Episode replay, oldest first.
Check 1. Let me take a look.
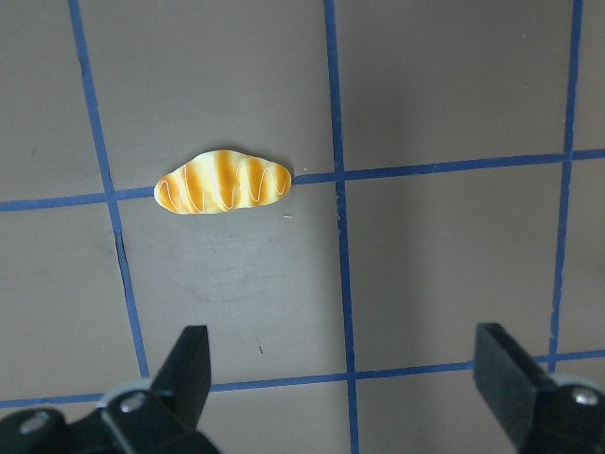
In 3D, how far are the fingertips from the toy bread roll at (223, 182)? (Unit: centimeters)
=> 30cm
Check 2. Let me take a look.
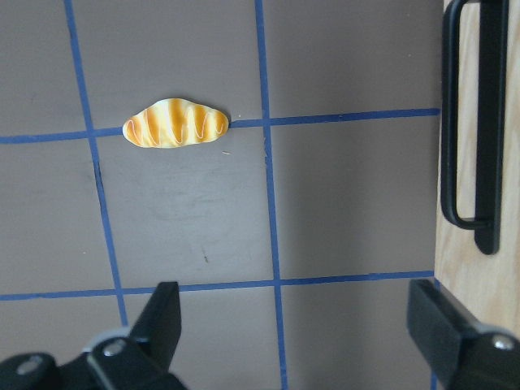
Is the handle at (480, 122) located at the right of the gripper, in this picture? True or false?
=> true
